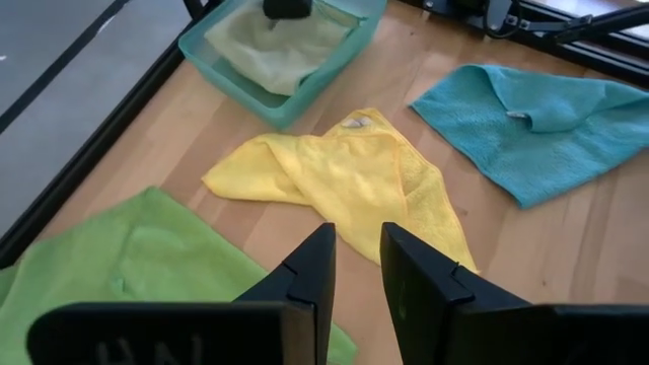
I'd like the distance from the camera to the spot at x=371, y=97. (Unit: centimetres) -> 48.6 centimetres
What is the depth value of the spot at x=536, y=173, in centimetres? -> 43.6 centimetres
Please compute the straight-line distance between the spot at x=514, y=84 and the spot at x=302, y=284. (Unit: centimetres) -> 53.3 centimetres
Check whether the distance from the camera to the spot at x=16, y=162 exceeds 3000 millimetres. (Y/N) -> N
